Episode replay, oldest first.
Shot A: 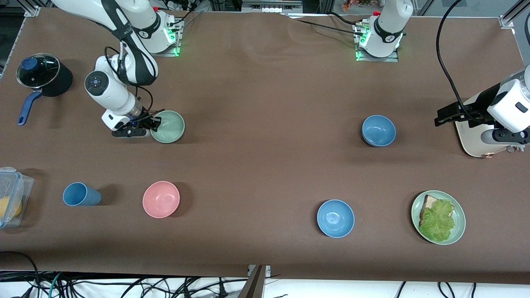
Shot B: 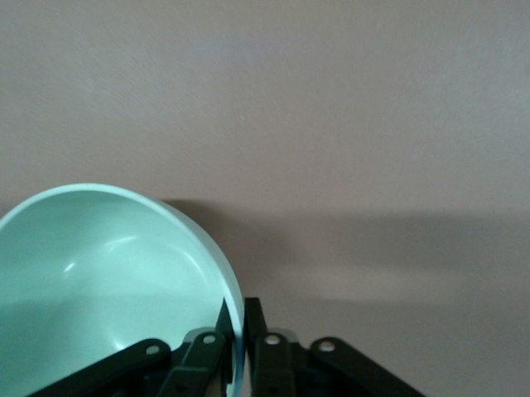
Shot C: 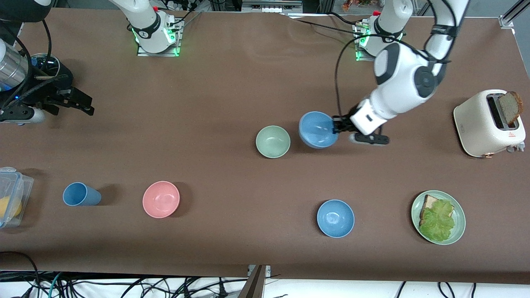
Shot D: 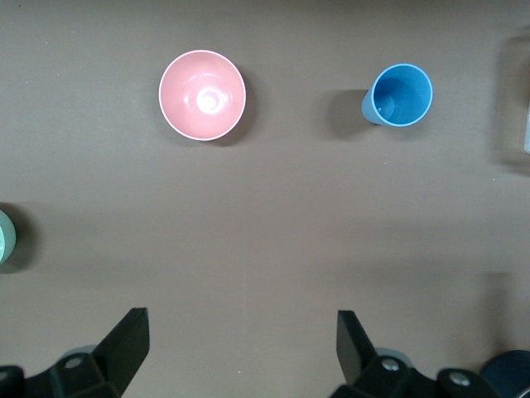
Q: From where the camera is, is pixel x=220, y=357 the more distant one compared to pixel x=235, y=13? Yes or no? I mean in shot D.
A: Yes.
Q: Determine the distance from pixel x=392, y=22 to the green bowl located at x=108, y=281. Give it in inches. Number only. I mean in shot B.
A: 8.3
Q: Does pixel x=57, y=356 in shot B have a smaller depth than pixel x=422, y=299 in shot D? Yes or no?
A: Yes.
